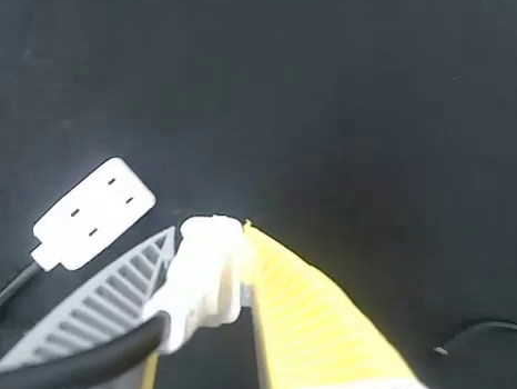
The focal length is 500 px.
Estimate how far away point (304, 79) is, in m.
0.286
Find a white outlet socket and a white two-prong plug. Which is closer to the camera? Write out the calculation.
White outlet socket: at (94, 212), depth ~ 24.1 cm
White two-prong plug: at (205, 273), depth ~ 11.1 cm
Depths: 11.1 < 24.1
Answer: white two-prong plug
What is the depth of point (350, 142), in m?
0.287
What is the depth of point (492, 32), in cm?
33.0
